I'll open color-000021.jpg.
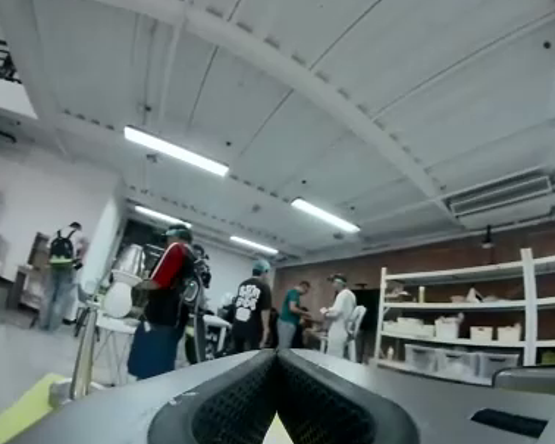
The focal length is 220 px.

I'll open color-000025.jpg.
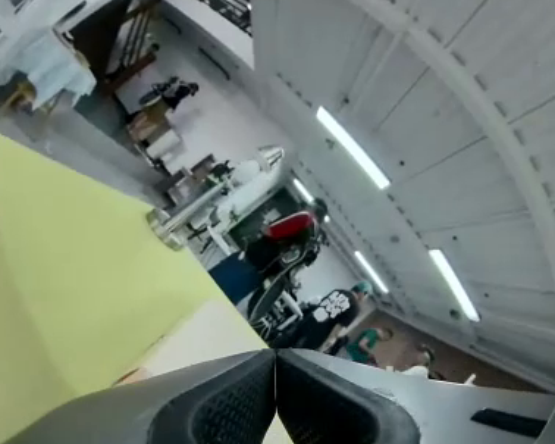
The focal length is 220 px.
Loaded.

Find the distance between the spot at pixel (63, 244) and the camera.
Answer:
0.8ft.
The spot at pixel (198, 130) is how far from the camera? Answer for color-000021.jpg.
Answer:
8.3ft.
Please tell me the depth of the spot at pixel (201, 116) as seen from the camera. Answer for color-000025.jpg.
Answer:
14.4ft.
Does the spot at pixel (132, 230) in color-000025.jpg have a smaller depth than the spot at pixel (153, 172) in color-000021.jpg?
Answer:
Yes.
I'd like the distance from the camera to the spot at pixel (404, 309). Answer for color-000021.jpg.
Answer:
9.7ft.
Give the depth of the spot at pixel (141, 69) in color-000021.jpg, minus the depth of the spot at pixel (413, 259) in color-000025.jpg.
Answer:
-6.2ft.
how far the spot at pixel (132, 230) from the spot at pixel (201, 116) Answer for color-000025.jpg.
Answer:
15.4ft.
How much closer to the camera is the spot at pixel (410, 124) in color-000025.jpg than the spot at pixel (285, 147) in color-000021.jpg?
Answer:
1.9ft.
